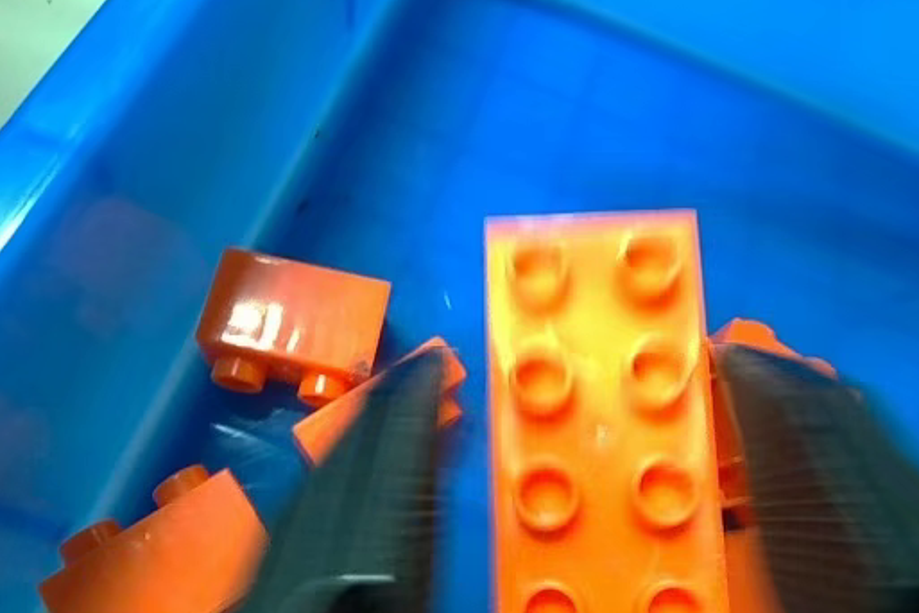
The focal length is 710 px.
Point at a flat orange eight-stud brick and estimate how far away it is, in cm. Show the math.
Pixel: (604, 468)
Opposite edges: (491, 445), (713, 440)
Span in pixels = sqrt((713 - 491)**2 + (445 - 440)**2) = 222 px
True span ~ 3.0 cm
Depth = focal length * true span / span in pixels = 710 * 3.0 / 222 = 9.6 cm
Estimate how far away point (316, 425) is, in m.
0.121
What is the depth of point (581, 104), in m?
0.182
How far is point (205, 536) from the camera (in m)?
0.111
